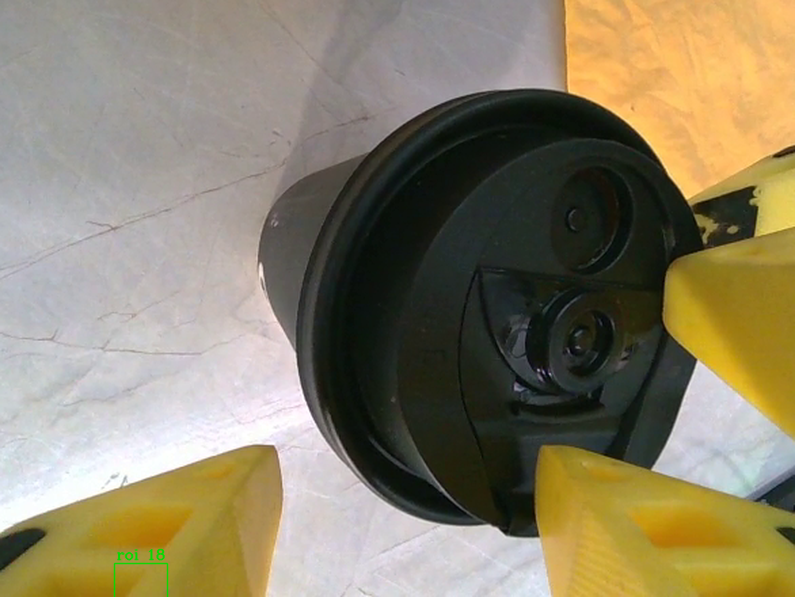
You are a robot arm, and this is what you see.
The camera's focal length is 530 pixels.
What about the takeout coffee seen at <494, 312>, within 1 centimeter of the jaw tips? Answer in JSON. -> {"value": false}
